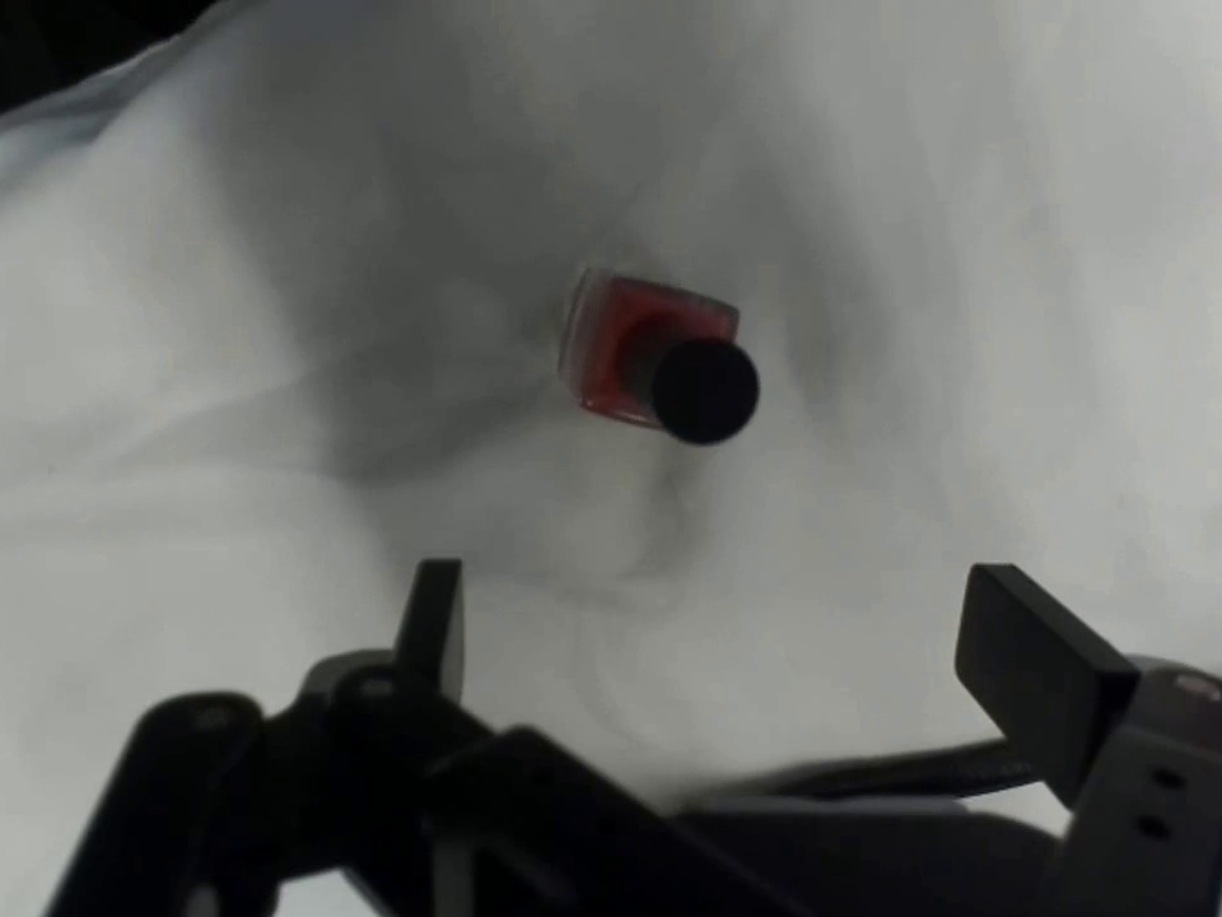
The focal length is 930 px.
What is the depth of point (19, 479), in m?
0.22
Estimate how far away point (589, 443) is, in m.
0.23
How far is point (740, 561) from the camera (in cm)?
23.8
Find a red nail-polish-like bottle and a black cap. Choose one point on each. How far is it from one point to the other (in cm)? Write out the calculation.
Red nail-polish-like bottle: pixel (656, 371), depth ≈ 14.8 cm
Black cap: pixel (707, 383), depth ≈ 14.7 cm
Gap in the image plane ≈ 0.8 cm
Depth gap = 14.8 - 14.7 = 0.1 cm
Distance = √(gap in the image plane² + depth gap²) = √(0.8² + 0.1²) = 0.8 cm
